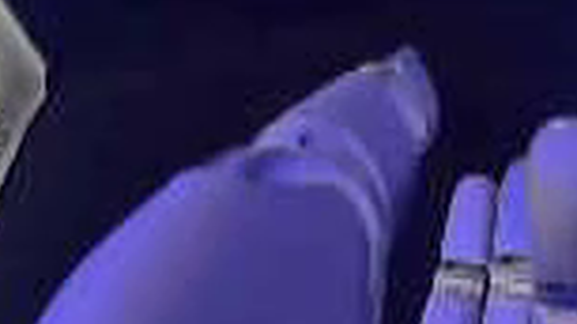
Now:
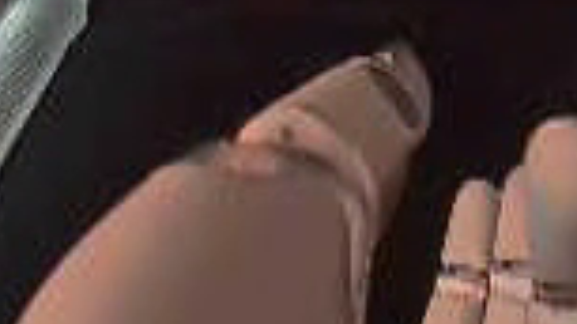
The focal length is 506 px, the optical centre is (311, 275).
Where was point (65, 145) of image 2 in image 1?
[34, 219]
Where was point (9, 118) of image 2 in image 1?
out of view
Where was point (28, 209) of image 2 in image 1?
[1, 286]
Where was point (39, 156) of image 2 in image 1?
[9, 233]
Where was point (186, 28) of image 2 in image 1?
[143, 89]
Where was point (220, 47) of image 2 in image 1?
[177, 102]
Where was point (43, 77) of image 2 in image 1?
[7, 155]
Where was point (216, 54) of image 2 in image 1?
[174, 110]
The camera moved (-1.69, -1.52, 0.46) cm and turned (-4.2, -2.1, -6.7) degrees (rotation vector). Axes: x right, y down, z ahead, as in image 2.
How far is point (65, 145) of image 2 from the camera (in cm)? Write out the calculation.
Same point in image 1: (34, 219)
Lens distortion: too large to triangulate
Estimated depth ≈ 121.8 cm
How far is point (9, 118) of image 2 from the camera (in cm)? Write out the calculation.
Same point in image 1: out of view, so can't triangulate
Estimated depth ≈ 138.0 cm
